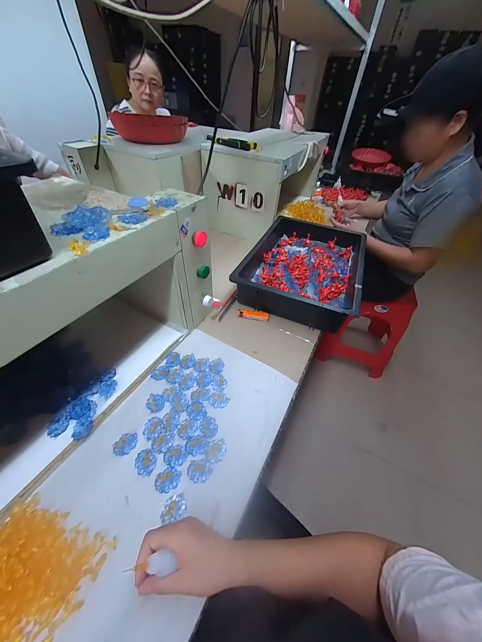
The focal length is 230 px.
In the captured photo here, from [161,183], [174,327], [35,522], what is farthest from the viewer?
[161,183]

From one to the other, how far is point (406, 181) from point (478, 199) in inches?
10.51

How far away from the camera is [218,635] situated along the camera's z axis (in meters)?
0.26

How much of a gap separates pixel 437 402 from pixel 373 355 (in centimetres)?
67.2

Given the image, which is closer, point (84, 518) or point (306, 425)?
point (84, 518)

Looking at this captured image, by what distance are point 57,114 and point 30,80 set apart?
0.15 m

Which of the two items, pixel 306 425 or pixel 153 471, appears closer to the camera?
pixel 153 471

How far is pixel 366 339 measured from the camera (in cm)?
163.4

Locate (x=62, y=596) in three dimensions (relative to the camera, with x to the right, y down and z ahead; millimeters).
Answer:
(-208, 321, 266)

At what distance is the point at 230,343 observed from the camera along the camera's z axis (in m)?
0.57

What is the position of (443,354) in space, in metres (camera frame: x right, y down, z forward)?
(1.287, 0.215, 1.457)

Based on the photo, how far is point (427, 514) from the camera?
102.2 cm

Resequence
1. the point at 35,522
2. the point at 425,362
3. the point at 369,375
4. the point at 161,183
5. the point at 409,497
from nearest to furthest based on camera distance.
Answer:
the point at 35,522, the point at 161,183, the point at 409,497, the point at 369,375, the point at 425,362

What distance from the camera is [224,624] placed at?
0.854 ft

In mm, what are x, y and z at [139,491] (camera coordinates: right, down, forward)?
(-152, 254, 341)

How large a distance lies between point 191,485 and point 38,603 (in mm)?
193

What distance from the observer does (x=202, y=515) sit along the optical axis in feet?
1.07

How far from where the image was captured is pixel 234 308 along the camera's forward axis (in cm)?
62.0

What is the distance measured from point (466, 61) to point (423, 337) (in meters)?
1.42

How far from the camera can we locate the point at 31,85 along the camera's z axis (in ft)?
3.98

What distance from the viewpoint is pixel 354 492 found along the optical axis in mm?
895

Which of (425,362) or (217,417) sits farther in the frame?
(425,362)

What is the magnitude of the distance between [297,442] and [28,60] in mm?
2300
